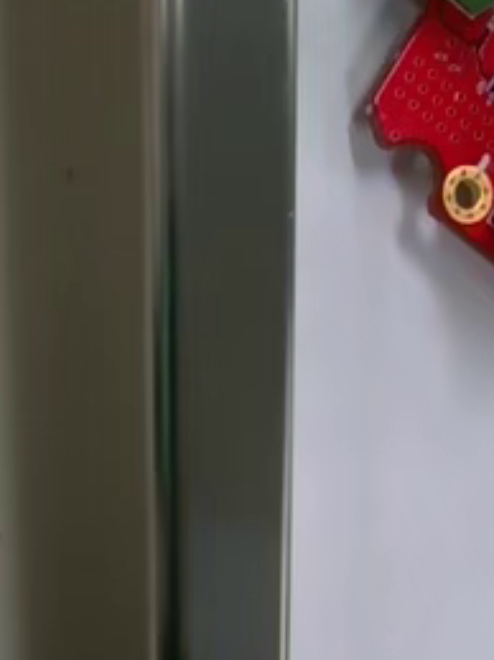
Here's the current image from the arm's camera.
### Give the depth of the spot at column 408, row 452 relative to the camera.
Approximately 4.8 in.

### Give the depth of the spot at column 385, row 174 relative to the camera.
Approximately 4.7 in.

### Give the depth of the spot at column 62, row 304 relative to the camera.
Approximately 4.0 in.

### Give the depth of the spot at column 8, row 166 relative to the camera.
Approximately 3.9 in.

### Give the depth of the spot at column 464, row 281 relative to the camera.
Approximately 4.9 in.

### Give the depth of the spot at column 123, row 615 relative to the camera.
Approximately 4.2 in.

